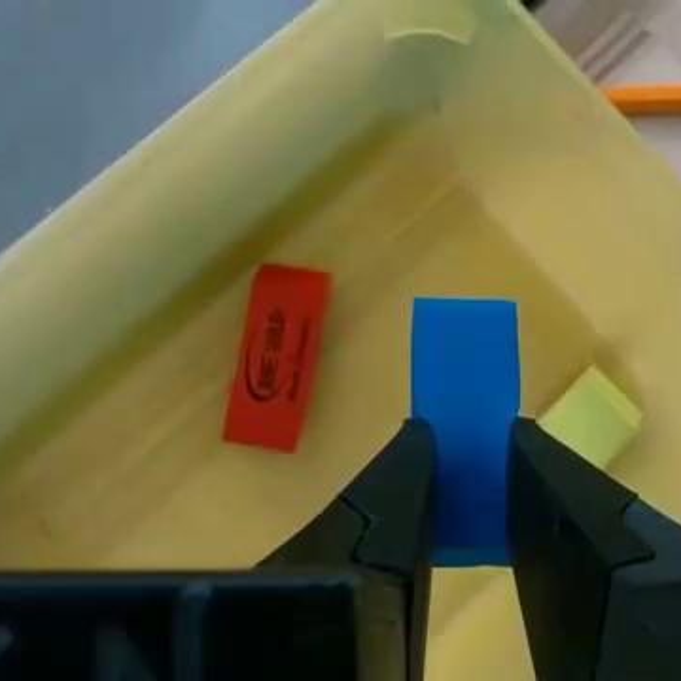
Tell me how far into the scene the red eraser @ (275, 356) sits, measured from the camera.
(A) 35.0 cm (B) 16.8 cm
(B) 16.8 cm
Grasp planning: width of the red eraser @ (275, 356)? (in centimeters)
2.1 cm.
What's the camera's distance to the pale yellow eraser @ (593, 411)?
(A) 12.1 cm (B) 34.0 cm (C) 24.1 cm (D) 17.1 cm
(D) 17.1 cm
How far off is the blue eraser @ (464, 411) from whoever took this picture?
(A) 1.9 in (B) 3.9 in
(B) 3.9 in
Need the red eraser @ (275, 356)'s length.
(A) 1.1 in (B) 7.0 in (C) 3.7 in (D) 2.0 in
(D) 2.0 in
